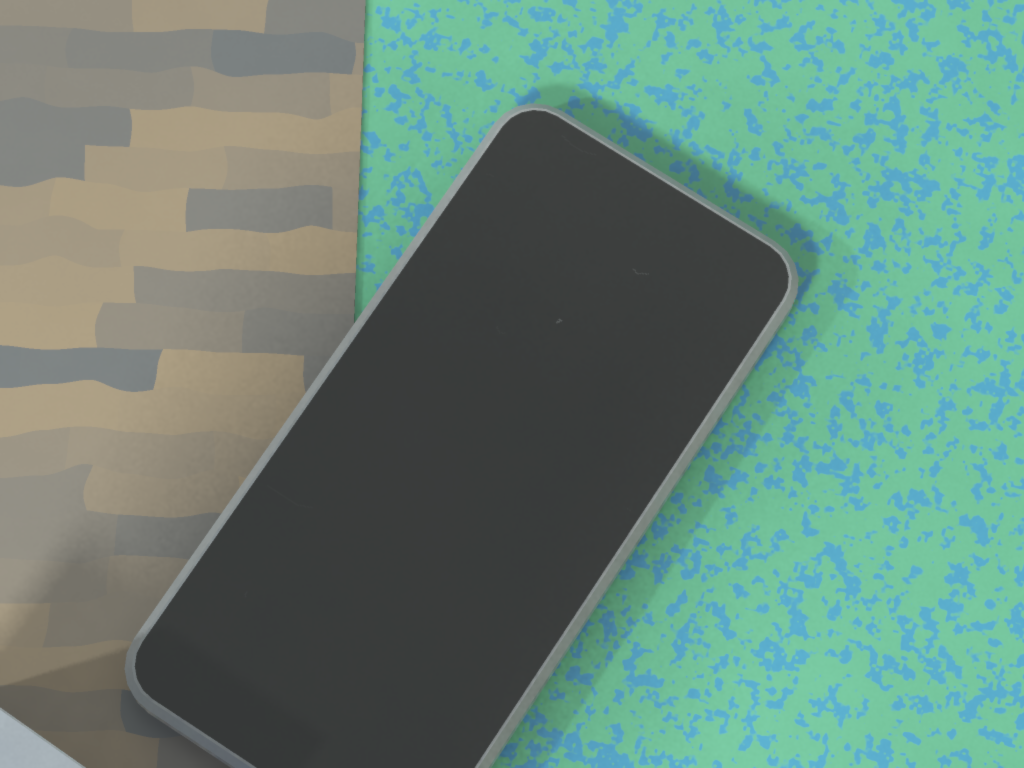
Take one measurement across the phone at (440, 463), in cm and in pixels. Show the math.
Physical size ≈ 6.9 cm
Opposite edges: (314, 380), (614, 578)
Apparent size = √((614 - 314)² + (578 - 380)²) = 359 px
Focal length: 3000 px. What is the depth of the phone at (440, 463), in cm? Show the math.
Depth = focal length × physical size / apparent size = 3000 × 6.9 / 359 = 57.7 cm
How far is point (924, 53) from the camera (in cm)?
60.2
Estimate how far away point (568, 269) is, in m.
0.58
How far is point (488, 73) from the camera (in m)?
0.60
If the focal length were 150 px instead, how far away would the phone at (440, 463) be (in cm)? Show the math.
Depth = focal length × physical size / apparent size = 150 × 6.9 / 359 = 2.9 cm
